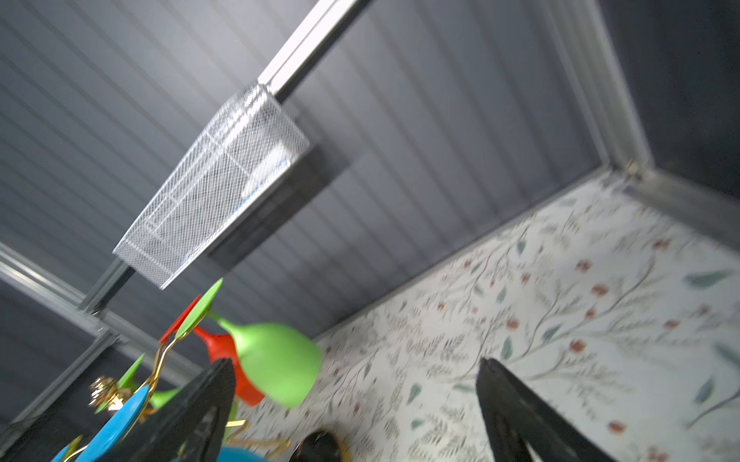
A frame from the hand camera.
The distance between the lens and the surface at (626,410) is 23.7 centimeters.
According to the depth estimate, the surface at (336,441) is 40.8 centimeters from the camera.
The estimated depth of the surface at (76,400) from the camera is 64.5 centimeters.
